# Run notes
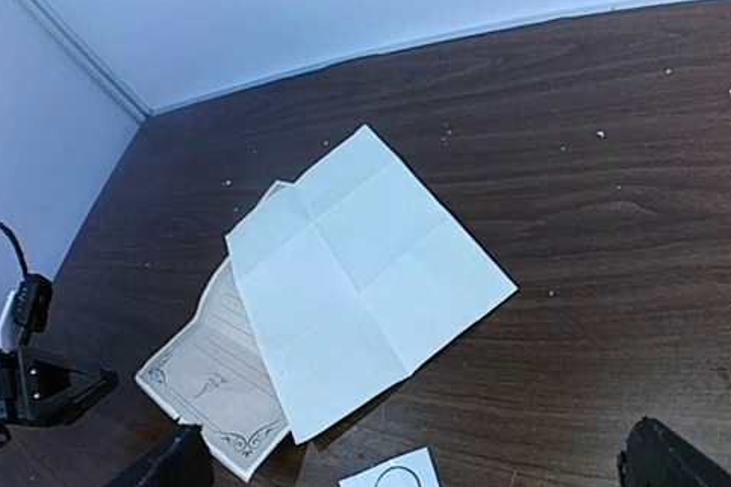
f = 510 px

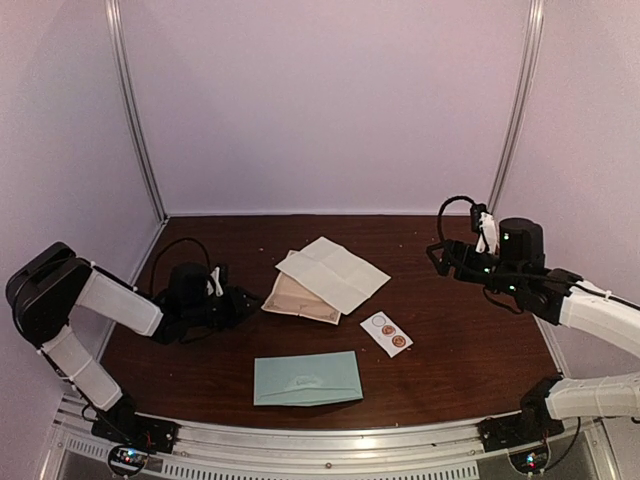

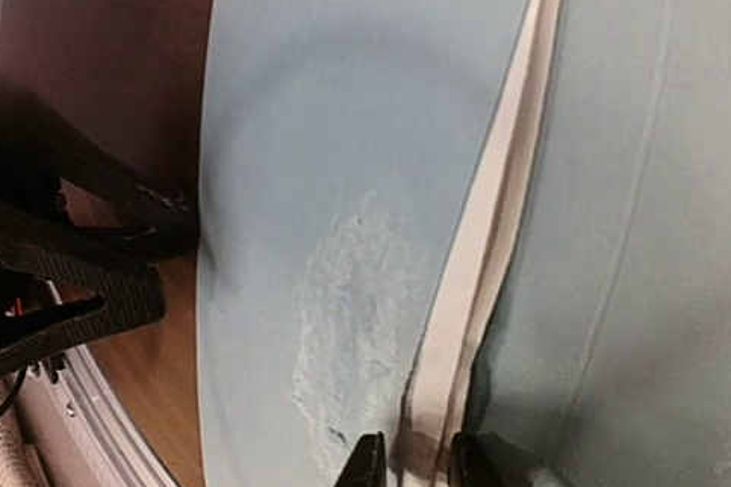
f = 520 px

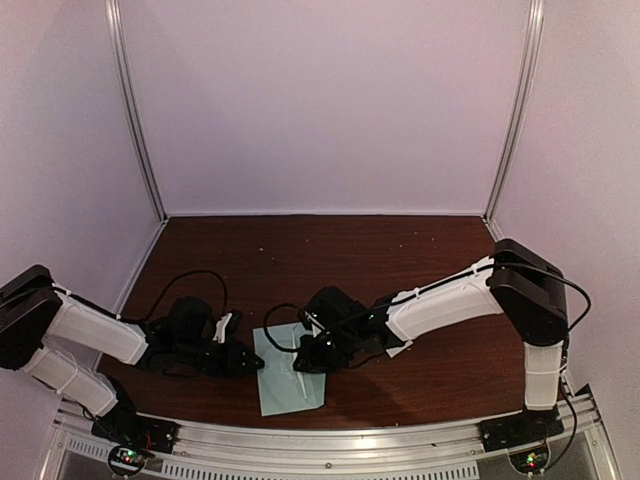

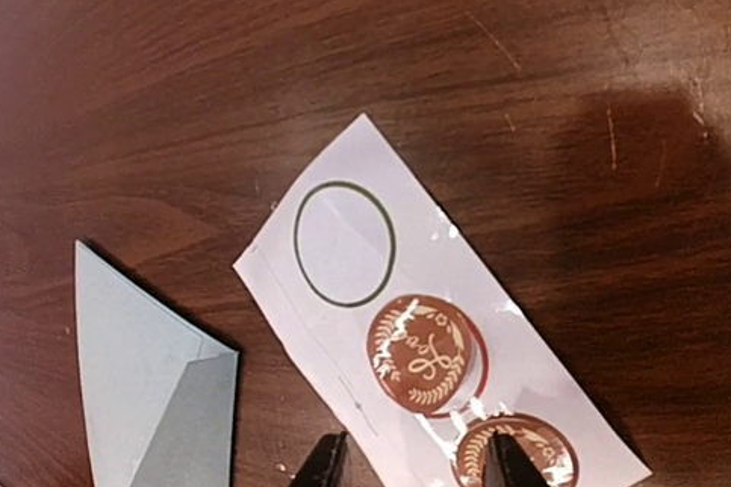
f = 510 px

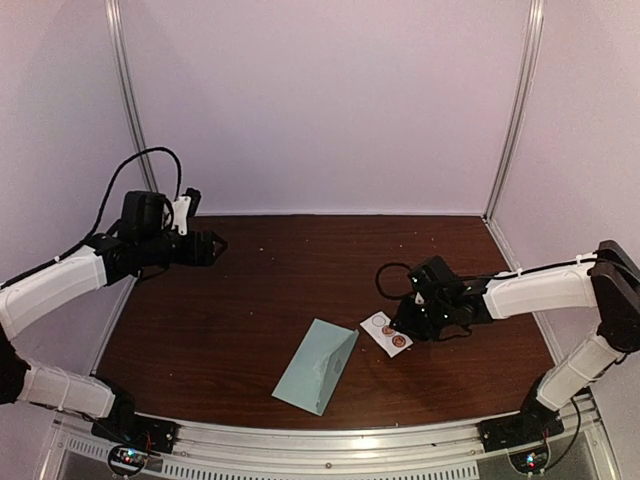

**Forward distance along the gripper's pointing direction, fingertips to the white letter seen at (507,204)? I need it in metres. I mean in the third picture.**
about 0.010 m

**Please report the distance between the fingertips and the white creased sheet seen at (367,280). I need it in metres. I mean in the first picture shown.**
about 0.301 m

